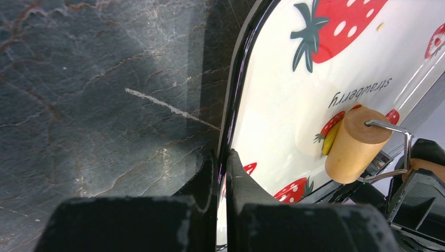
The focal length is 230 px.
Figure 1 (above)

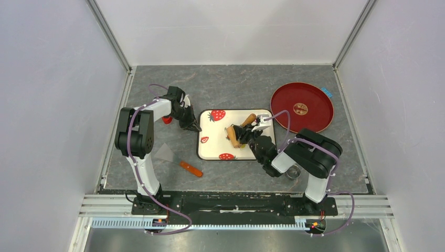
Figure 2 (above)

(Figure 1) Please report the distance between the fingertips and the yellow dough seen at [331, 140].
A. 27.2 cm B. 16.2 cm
B.
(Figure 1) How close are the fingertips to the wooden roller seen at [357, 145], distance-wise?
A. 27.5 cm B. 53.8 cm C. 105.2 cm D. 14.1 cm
D.
